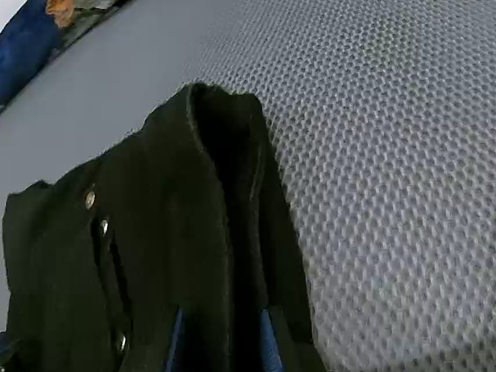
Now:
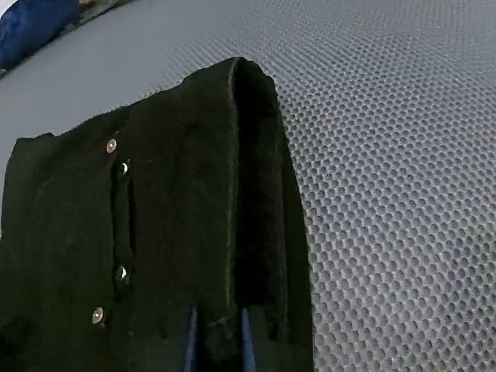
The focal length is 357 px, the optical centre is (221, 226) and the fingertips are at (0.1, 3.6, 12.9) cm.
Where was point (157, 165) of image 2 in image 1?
[137, 218]
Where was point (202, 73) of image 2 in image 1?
[164, 112]
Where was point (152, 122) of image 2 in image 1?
[125, 172]
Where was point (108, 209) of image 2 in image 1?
[93, 264]
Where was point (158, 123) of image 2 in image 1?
[131, 173]
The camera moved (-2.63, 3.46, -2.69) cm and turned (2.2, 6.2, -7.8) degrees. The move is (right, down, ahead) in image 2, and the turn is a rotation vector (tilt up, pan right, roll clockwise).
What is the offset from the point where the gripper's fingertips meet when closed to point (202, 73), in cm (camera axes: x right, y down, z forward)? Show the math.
In image 1: (164, 112)
Lens distortion: noticeable, but triangulation still works here
Without the rotation = (164, 112) rotated by (-2.2, -6.2, 7.8) degrees = (140, 115)
Shift in x = 140 - 202 = -62 px
Pixels from centre = 140 - 221 = -81 px
Depth = (focal length * move right - pixels from centre * move ahead) / shift = (357 * (-2.63) - (-81) * (-2.69)) / (-62) = (-938.91 - 217.89) / (-62) = -1156.8 / (-62) = 18.7 cm
Right of the camera: about -1.1 cm
Down from the camera: about -8.6 cm
Offset = (right, down, depth) - fingertips = (-1.1, -8.6, 18.7) - (0.1, 3.6, 12.9) = (-1.2, -12.2, 5.8) cm
Between the fingers? no
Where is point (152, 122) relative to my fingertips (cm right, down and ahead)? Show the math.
In image 1: (125, 172)
Lens distortion: small
Without the rotation = (125, 172) rotated by (-2.2, -6.2, 7.8) degrees = (91, 169)
Shift in x = 91 - 152 = -61 px
Pixels from centre = 91 - 221 = -130 px
Depth = (focal length * move right - pixels from centre * move ahead) / shift = (357 * (-2.63) - (-130) * (-2.69)) / (-61) = (-938.91 - 349.7) / (-61) = -1288.61 / (-61) = 21.1 cm
Right of the camera: about -4.3 cm
Down from the camera: about -6.4 cm
Offset = (right, down, depth) - fingertips = (-4.3, -6.4, 21.1) - (0.1, 3.6, 12.9) = (-4.4, -10.0, 8.2) cm
Between the fingers? no
